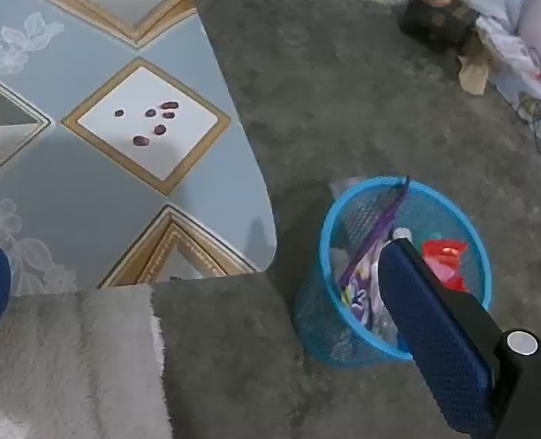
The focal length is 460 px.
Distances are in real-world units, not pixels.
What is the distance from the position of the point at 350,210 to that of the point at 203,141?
0.372 meters

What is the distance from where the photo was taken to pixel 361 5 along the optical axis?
3.869ft

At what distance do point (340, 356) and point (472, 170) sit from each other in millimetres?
572

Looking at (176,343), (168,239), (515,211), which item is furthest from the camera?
(515,211)

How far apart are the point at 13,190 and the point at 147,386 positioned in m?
0.138

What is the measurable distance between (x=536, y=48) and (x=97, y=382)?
143.0 cm

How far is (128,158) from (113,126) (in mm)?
21

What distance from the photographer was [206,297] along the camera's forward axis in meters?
0.667

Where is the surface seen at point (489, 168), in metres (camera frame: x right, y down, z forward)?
(0.506, -0.093, 0.976)

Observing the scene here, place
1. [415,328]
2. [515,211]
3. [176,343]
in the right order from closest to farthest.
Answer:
[415,328], [176,343], [515,211]

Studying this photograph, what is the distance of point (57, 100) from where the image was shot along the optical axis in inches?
8.24

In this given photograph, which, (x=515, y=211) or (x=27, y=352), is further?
(x=515, y=211)

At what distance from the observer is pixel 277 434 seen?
1.963ft

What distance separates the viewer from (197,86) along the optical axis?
24.4 centimetres

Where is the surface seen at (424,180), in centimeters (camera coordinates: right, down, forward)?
(31.2, -6.8, 89.9)

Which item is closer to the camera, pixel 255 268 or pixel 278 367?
pixel 255 268

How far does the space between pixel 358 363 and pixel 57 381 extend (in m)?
0.474

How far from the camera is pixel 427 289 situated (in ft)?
0.314

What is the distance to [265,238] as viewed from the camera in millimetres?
213

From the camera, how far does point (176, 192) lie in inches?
8.07

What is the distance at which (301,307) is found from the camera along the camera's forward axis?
63.6cm

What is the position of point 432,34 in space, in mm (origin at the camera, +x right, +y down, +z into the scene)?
(448, -466, 1110)
